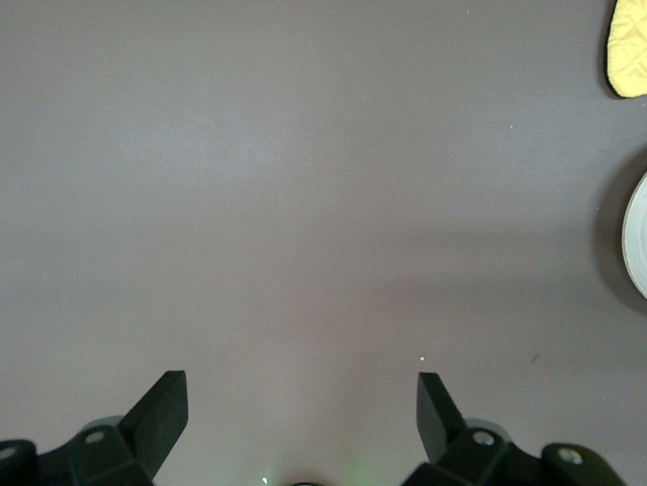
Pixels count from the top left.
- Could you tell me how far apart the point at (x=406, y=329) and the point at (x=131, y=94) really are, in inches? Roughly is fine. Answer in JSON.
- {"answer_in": 23}
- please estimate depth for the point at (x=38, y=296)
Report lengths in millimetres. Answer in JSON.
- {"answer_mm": 665}
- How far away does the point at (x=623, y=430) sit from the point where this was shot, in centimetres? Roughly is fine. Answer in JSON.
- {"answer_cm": 67}
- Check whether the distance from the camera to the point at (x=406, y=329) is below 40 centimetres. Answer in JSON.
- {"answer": false}
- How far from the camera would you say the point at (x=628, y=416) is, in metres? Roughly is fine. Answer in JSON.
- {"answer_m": 0.67}
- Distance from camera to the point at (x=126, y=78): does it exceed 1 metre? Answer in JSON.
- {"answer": false}
